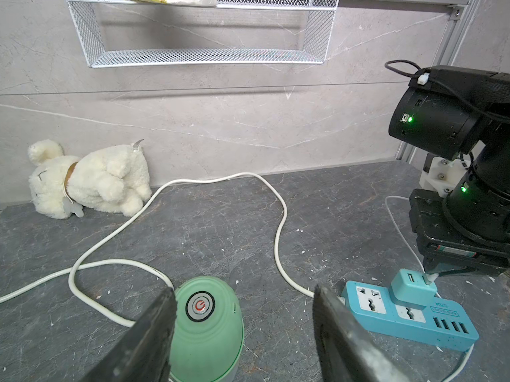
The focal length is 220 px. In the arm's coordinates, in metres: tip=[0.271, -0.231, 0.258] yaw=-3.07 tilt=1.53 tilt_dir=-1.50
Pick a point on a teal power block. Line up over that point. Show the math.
Teal power block: at (438, 326)
Where the gripper would land: below the image
Error right in the image ≈ 0.273 m
Error up in the image ≈ 0.113 m
Image right, in the arm's axes = (cos(yaw), sin(yaw)) = (cos(-3.07), sin(-3.07)) = (-0.997, -0.072)
Image up, in the arm's axes = (-sin(yaw), cos(yaw)) = (0.072, -0.997)
Move = error right × image right + error up × image up = 0.273 × (-0.997, -0.072) + 0.113 × (0.072, -0.997) = (-0.264, -0.132) m
Target = tip + move = (0.271, -0.231) + (-0.264, -0.132) = (0.007, -0.363) m
Length of the move = √((-0.264)² + (-0.132)²) = 0.295 m
Already lined up (within 0.02 m)? 0.295 ≥ 0.02, so no
